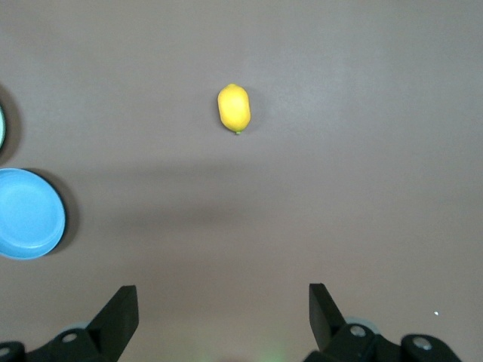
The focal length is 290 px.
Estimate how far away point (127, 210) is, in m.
0.629
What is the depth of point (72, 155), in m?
0.610
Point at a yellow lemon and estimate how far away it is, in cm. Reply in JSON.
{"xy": [234, 103], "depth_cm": 53.4}
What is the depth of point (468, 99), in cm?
57.4
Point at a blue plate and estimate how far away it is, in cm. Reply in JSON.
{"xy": [32, 213], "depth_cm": 62.2}
